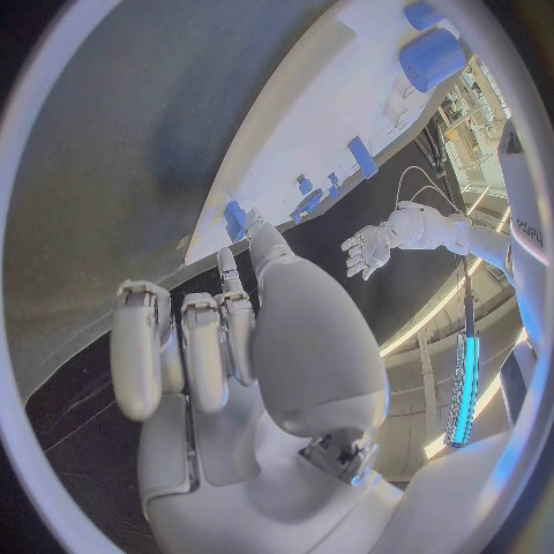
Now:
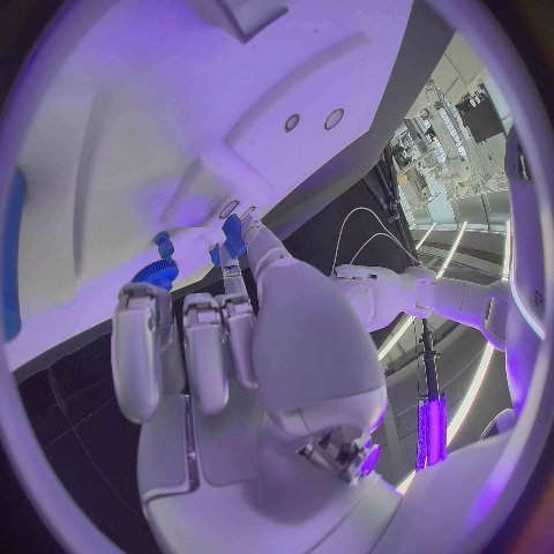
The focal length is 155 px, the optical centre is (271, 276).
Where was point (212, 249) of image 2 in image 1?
[331, 187]
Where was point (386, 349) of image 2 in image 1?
[432, 312]
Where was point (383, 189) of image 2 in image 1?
[432, 148]
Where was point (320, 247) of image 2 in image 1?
[379, 198]
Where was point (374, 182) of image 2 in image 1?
[424, 142]
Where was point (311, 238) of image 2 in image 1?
[371, 190]
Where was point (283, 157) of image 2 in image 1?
[380, 142]
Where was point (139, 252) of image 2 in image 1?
[321, 178]
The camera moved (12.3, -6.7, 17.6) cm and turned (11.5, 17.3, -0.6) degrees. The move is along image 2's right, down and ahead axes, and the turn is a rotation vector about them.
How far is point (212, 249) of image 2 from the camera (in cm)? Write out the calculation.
Same point in image 1: (331, 187)
Lens distortion: too large to triangulate
Depth ~ 21.8 cm
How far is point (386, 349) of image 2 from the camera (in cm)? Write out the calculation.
Same point in image 1: (432, 312)
Lens distortion: too large to triangulate
Depth ~ 185.8 cm
